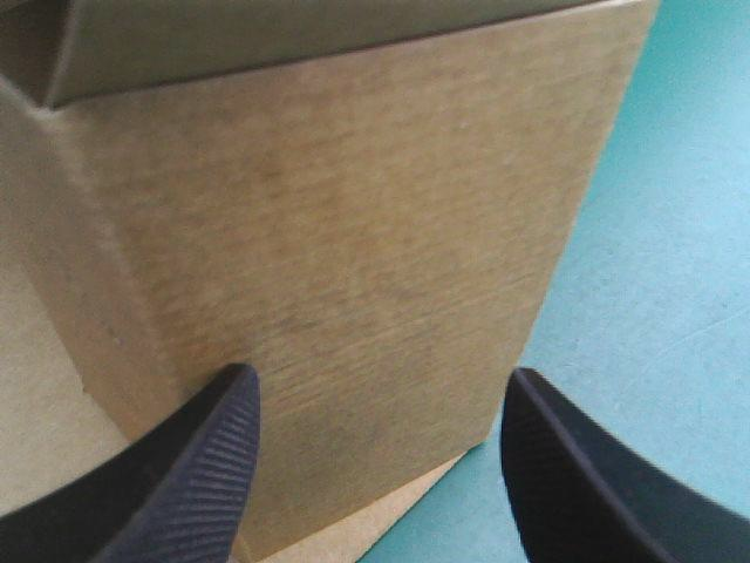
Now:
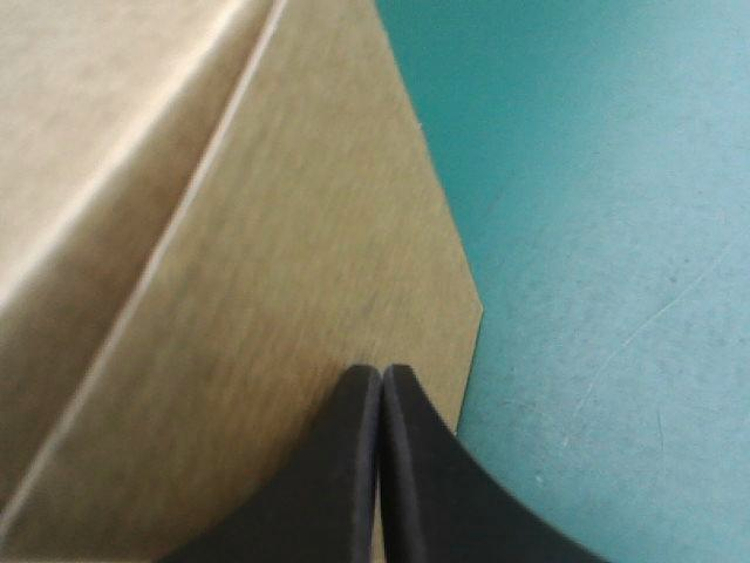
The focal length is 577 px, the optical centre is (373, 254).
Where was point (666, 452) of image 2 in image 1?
[702, 432]
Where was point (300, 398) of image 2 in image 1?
moved
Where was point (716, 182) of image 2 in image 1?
out of view
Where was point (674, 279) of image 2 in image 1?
[724, 305]
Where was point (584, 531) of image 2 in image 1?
hidden
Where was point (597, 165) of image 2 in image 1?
[670, 207]
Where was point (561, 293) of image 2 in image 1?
[628, 293]
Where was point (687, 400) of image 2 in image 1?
[724, 397]
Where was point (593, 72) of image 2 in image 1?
[676, 140]
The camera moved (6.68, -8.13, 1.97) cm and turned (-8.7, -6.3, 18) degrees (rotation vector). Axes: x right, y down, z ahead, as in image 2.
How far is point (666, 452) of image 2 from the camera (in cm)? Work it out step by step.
Match in image 1: (702, 432)
Lens distortion: small
Without the rotation = (702, 432) rotated by (8.7, 6.3, -18) degrees = (811, 226)
Disparity in y = 226 - 452 = -226 px
Pixels from centre = 226 - 254 = -28 px
Depth = (focal length * move down - pixels from centre * move ahead) / disparity = (577 * (-8.13) - (-28) * 1.97) / (-226) = (-4691.01 - (-55.16)) / (-226) = -4635.85 / (-226) = 20.5 cm
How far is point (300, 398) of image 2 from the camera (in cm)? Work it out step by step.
Match in image 1: it moved, so can't triangulate
Estimated depth: about 10.4 cm
